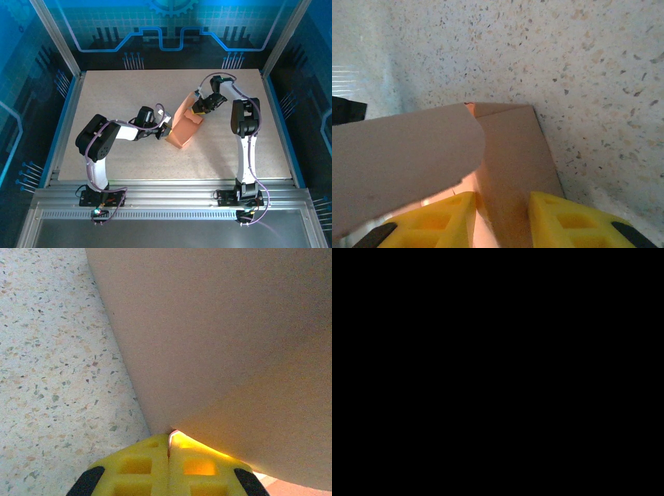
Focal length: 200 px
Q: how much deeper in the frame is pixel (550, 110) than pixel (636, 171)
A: 2.2cm.
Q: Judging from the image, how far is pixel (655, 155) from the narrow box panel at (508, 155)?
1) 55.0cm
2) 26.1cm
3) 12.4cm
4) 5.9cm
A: 4
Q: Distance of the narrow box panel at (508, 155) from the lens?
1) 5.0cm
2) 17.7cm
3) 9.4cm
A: 3
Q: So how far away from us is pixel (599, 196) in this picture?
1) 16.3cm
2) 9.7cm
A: 2
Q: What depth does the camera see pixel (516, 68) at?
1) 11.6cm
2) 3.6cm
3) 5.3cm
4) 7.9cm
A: 1
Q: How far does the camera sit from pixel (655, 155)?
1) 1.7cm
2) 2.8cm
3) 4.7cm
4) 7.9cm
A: 4
